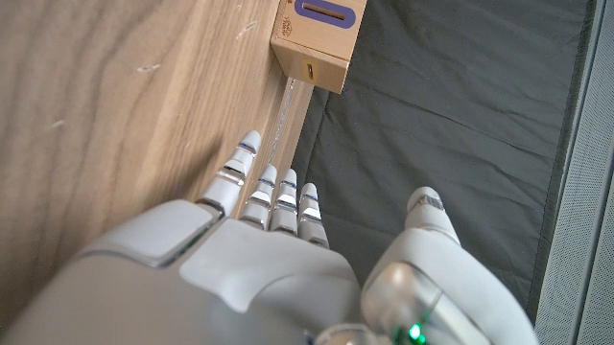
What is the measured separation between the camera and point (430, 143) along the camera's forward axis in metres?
0.673

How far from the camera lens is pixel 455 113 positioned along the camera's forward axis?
0.688m

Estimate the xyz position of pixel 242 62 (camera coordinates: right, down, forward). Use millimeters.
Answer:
(-60, -95, 187)

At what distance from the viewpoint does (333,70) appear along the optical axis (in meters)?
0.249

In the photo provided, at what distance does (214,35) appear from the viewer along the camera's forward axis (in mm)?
142

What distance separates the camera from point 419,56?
69.6 cm

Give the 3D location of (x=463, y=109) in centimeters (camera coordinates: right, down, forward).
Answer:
(49.6, -21.1, 69.1)

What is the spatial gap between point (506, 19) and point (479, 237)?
0.691 meters

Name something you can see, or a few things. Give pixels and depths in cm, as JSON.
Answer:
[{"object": "slotted box", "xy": [317, 34], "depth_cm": 23.0}]

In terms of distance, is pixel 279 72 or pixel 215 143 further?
pixel 279 72

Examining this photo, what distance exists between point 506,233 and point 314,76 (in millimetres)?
770

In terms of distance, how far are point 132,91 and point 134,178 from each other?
0.136 ft

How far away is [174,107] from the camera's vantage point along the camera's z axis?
0.126 m

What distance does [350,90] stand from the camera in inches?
26.34

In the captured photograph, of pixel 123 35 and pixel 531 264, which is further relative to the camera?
pixel 531 264

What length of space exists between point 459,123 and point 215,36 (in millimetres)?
771

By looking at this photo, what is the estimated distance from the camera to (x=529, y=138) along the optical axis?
0.698 m

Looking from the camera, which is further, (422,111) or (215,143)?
(422,111)
